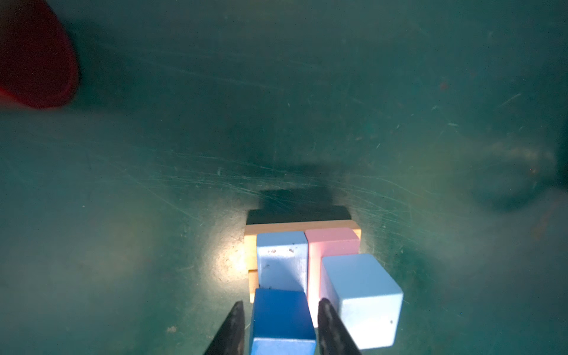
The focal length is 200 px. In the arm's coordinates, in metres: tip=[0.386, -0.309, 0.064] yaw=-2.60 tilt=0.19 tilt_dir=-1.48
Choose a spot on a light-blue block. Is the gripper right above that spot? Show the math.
Light-blue block: at (282, 247)
Spot straight below the gripper: (275, 277)
Gap right in the image: about 0.004 m
Gap up in the image: about 0.017 m
Image right, in the arm's axes = (cos(yaw), sin(yaw)) = (cos(-2.60), sin(-2.60)) = (-0.857, -0.516)
Image up, in the arm's axes = (-sin(yaw), cos(yaw)) = (0.516, -0.857)
Move = gap right * image right + gap up * image up = 0.004 * (-0.857, -0.516) + 0.017 * (0.516, -0.857) = (0.005, -0.017) m
New position = tip + move = (0.386, -0.309) + (0.005, -0.017) = (0.391, -0.326) m
Distance to move = sqrt(0.005^2 + (-0.017)^2) = 0.018 m
Lined up (within 0.02 m)? 0.018 < 0.02, so yes
